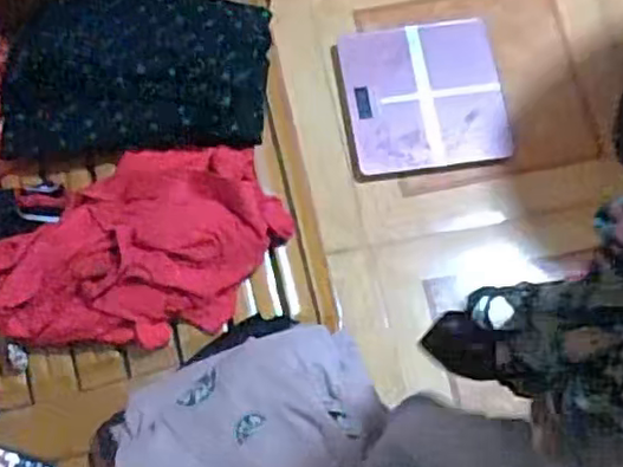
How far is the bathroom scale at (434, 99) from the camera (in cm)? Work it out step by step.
Opposite edges: (342, 109), (501, 85)
Actual size ≈ 26.2 cm
Apparent size = √((501 - 342)² + (109 - 85)²) = 161 px
Focal length ≈ 720 px
Depth = focal length · actual size / apparent size = 720 · 26.2 / 161 = 117.2 cm
